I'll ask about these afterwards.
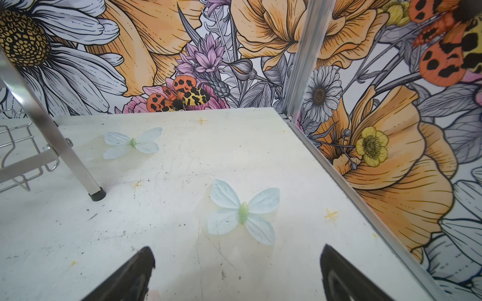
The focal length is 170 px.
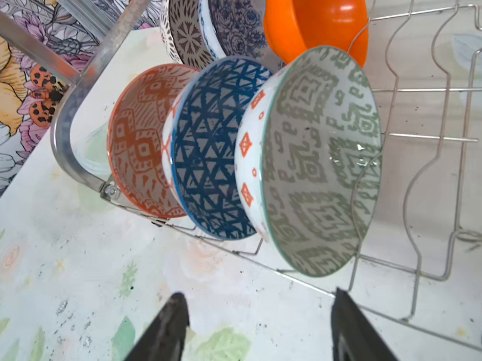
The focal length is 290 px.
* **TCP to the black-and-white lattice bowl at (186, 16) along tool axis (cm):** 22.9
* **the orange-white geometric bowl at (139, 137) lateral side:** left
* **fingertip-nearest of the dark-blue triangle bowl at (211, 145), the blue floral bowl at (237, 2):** dark-blue triangle bowl
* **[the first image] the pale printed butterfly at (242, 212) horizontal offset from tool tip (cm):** right: 1.1
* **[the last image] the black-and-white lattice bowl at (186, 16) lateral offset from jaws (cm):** left: 6.4
